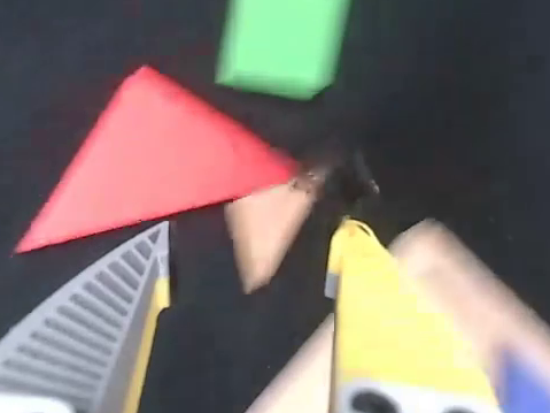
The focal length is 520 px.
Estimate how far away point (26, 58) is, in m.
0.172
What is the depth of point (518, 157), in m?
0.196
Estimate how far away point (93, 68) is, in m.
0.174
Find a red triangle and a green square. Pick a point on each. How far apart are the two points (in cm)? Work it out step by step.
Red triangle: at (162, 154), depth ≈ 17.1 cm
Green square: at (287, 15), depth ≈ 17.4 cm
Gap across the image ≈ 6.2 cm
Depth gap = 17.4 - 17.1 = 0.3 cm
Distance = √(gap across the image² + depth gap²) = √(6.2² + 0.3²) = 6.2 cm
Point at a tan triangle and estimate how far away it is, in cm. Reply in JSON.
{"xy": [264, 220], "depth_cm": 18.1}
